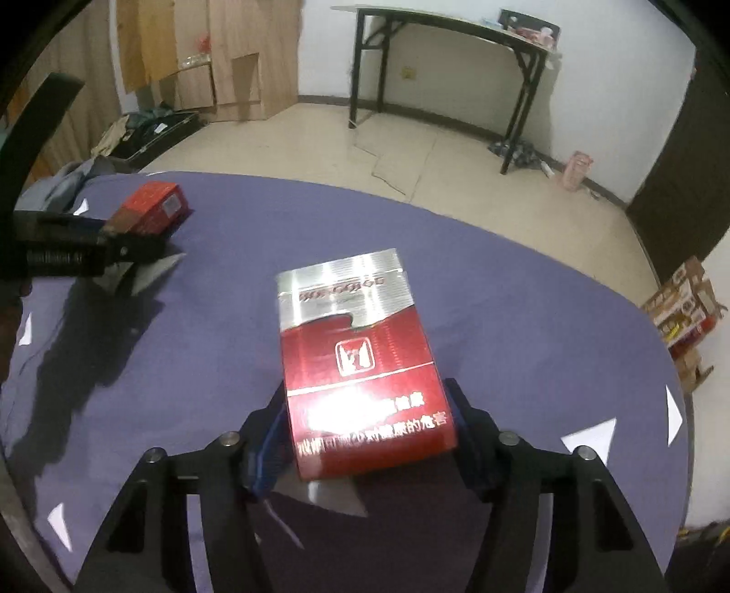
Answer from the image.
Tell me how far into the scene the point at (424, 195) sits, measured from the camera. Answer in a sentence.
It's about 1.12 m away.
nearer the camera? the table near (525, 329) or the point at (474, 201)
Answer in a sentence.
That would be the table near (525, 329).
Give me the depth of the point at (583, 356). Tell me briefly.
0.14 m.
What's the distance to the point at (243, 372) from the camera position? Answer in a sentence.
The depth is 0.13 m.
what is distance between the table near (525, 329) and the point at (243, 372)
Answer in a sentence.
My estimate is 0.16 m.
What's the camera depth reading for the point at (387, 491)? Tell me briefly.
Estimated at 0.10 m.
